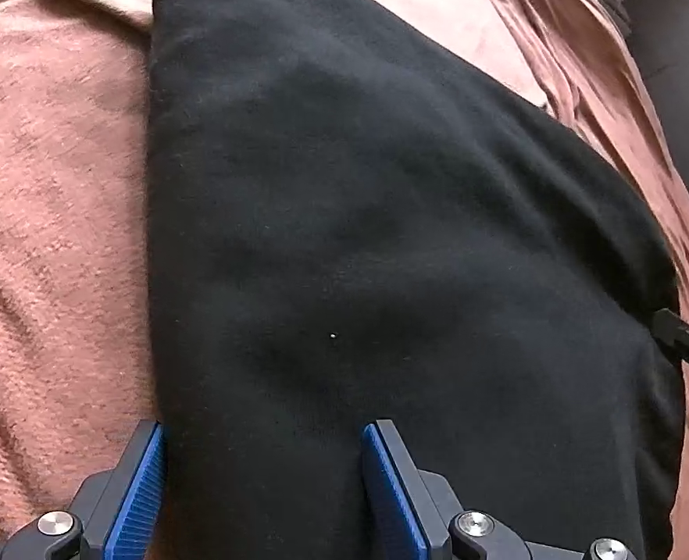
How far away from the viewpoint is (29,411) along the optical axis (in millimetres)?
100

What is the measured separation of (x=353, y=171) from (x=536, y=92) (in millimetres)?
277

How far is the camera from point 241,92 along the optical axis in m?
0.14

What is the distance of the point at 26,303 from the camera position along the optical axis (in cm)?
10.9

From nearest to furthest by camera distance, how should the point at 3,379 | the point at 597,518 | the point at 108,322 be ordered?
the point at 3,379 < the point at 108,322 < the point at 597,518

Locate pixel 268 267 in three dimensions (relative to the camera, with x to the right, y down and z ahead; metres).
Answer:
(-0.020, -0.003, 0.125)

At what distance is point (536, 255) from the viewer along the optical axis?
18.3cm

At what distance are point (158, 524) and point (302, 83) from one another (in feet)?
0.45

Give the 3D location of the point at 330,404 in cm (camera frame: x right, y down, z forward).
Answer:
(-0.3, 3.2, 12.0)

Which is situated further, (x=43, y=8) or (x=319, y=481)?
(x=43, y=8)

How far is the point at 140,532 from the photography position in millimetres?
78

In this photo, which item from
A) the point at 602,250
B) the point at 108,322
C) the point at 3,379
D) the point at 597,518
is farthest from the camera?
the point at 602,250

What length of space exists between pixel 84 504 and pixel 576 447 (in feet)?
0.52

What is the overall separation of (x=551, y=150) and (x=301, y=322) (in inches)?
6.34

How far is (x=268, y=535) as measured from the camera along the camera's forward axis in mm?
101

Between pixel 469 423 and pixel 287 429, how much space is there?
0.194ft

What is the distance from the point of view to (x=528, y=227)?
0.19m

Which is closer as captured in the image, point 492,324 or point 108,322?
point 108,322

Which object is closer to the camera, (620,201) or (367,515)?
(367,515)

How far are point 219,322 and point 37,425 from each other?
0.183ft

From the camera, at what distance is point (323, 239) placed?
13.3 cm

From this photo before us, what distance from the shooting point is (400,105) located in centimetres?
16.4

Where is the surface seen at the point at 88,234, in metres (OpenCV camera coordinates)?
(-0.074, -0.014, 0.126)
